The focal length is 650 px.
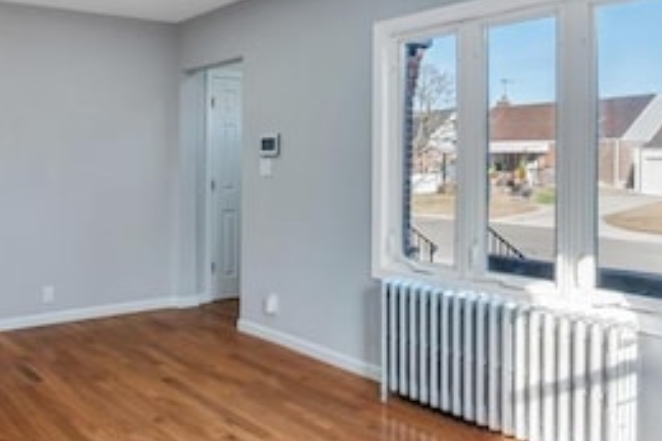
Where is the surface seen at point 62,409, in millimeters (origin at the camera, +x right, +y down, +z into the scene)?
(-1521, 1053, 3535)

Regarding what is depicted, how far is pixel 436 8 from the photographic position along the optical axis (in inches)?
151

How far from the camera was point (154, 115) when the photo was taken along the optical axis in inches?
226

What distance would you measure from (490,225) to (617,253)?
2.17 feet

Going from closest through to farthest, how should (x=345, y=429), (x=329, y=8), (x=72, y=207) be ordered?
(x=345, y=429), (x=329, y=8), (x=72, y=207)

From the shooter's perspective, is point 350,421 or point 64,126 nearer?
point 350,421

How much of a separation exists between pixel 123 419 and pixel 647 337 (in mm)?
2514

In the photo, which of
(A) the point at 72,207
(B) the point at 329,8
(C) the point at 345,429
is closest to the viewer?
(C) the point at 345,429

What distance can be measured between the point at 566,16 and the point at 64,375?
11.6ft

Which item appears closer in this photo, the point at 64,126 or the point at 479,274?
the point at 479,274

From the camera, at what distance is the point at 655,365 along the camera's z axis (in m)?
3.15

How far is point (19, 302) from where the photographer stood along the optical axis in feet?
16.5

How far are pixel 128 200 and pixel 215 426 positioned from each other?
2.76 metres

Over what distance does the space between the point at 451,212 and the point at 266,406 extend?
1.53m

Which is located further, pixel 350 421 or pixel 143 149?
pixel 143 149

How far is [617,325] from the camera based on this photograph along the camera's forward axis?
3163 millimetres

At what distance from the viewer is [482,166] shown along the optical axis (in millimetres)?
3782

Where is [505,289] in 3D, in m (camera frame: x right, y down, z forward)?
(0.85, 0.34, 3.71)

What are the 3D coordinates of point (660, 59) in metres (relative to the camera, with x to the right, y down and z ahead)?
(1.36, -0.71, 3.09)

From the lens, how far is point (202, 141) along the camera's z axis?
610 cm

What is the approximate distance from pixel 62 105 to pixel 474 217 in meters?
3.43

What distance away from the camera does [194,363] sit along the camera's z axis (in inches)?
177

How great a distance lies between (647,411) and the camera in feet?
10.5
